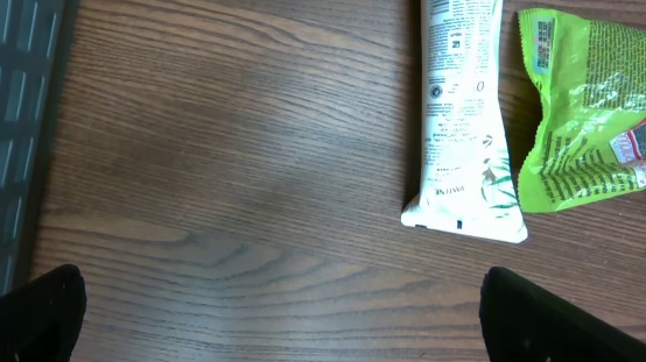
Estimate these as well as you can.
<question>How far apart are the jaw tips and the green snack bag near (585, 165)?</question>
<answer>About 0.267 meters</answer>
<question>How far apart are the jaw tips and the white tube?</question>
<answer>About 0.188 meters</answer>
